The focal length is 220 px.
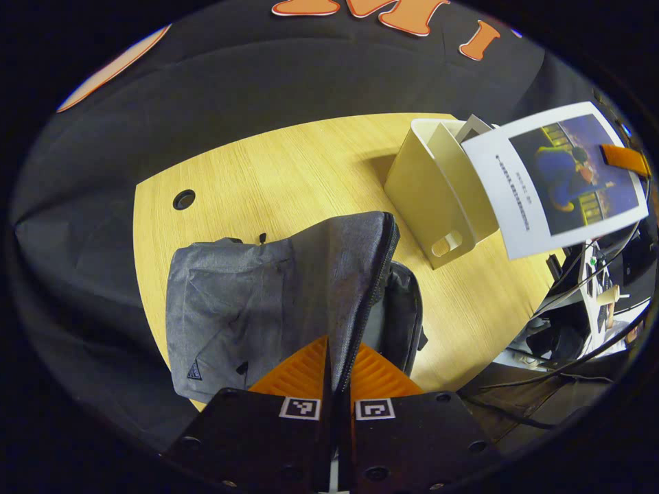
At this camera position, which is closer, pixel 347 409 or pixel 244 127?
pixel 347 409

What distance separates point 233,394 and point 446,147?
45.6 centimetres

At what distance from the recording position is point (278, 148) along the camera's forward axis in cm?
47.4

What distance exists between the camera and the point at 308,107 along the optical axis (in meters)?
0.451

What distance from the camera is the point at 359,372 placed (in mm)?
93

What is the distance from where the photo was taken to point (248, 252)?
13.18 inches

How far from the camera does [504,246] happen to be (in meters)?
0.433

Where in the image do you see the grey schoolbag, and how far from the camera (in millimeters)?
(239, 309), 303 millimeters

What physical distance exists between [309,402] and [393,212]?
425 millimetres

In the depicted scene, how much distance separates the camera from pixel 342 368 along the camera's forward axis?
0.093m

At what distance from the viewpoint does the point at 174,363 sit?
0.241 metres

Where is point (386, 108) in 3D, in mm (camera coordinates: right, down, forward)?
(174, -496, 543)

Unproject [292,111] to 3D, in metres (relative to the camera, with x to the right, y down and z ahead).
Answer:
(-0.095, -0.384, 0.446)

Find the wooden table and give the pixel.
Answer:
(281,178)

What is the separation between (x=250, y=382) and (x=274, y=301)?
152 mm

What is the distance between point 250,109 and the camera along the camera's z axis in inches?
15.01

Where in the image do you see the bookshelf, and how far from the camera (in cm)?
[428, 192], 32.8 cm

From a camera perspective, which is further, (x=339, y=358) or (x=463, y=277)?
(x=463, y=277)

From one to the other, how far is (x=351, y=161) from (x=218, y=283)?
1.333 ft

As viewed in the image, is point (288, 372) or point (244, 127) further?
point (244, 127)
